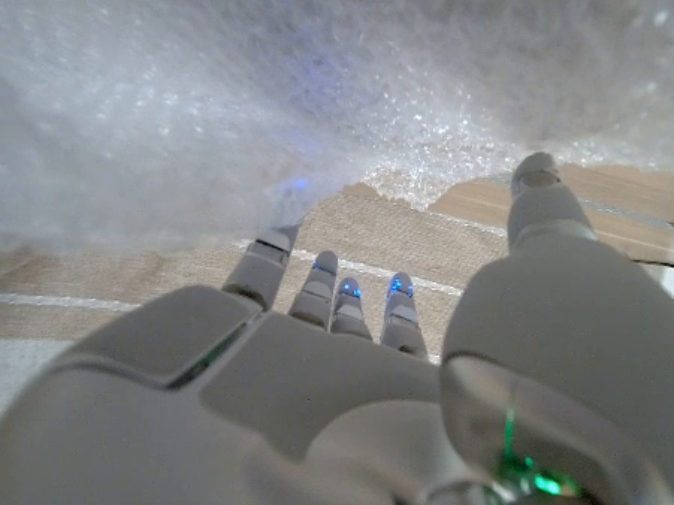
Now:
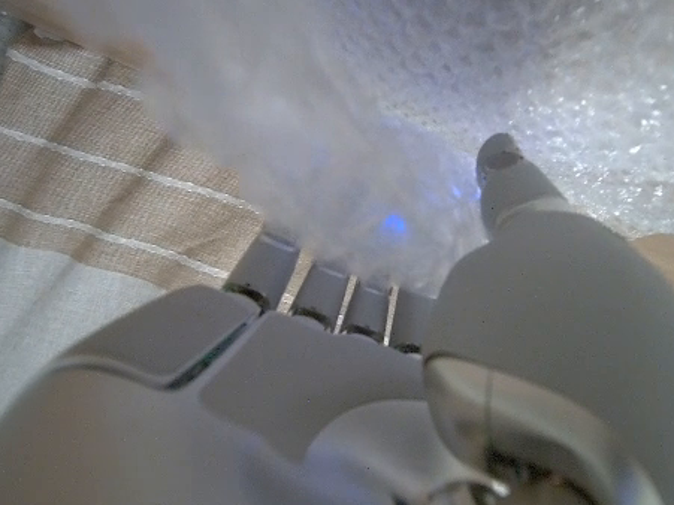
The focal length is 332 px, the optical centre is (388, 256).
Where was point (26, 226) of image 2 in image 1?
out of view
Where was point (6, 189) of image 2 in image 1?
out of view
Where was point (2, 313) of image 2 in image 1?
out of view
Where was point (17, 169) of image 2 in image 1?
out of view
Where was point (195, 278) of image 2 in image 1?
[11, 314]
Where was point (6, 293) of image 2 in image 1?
out of view
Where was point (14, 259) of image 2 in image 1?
out of view
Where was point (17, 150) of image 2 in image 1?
out of view
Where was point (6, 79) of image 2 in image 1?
out of view
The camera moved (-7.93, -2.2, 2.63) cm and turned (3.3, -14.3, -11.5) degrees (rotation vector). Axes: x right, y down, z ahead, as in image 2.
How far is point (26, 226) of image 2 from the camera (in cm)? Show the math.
In image 1: out of view, so can't triangulate
Depth ≈ 54.8 cm
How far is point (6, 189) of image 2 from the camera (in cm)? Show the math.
In image 1: out of view, so can't triangulate
Depth ≈ 54.4 cm
